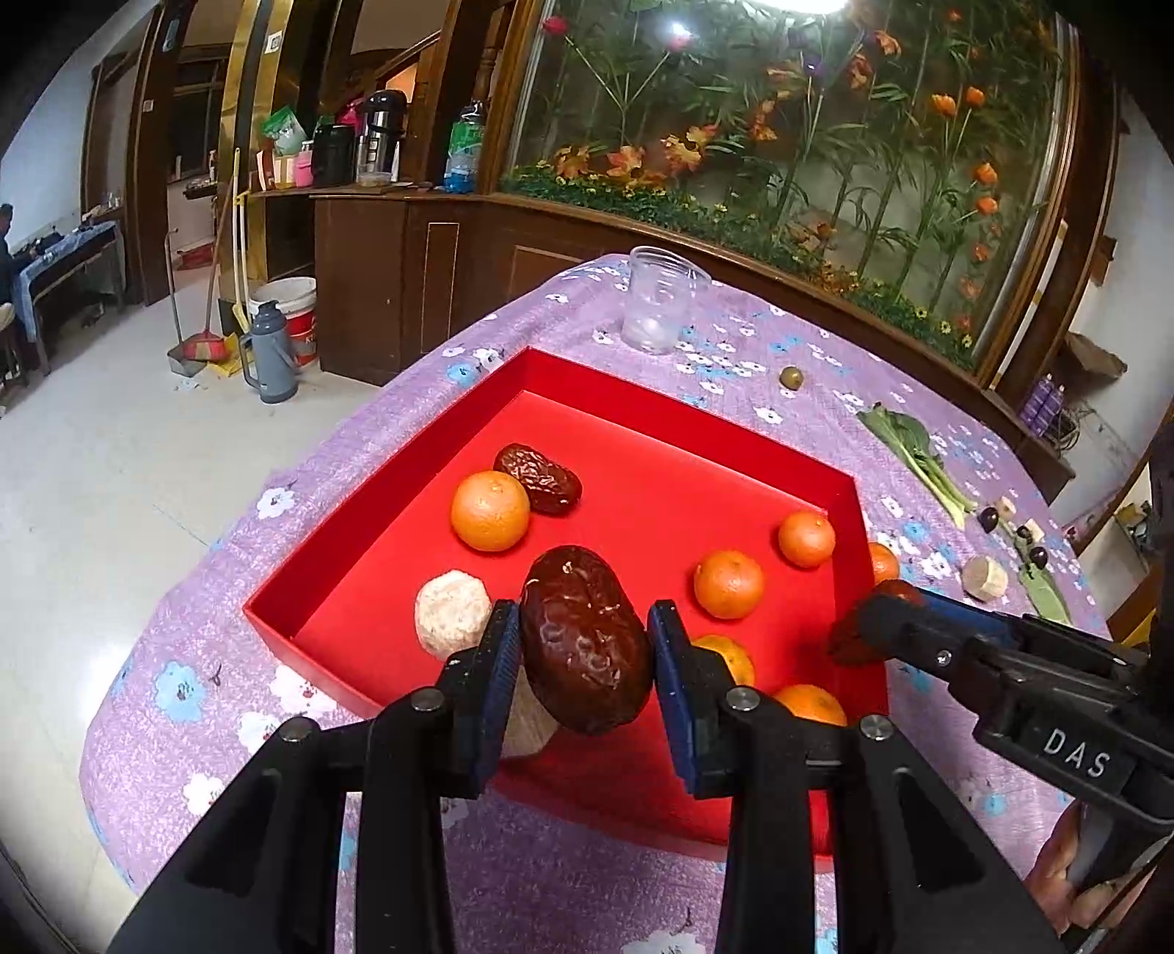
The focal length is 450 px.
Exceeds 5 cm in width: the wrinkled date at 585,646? No.
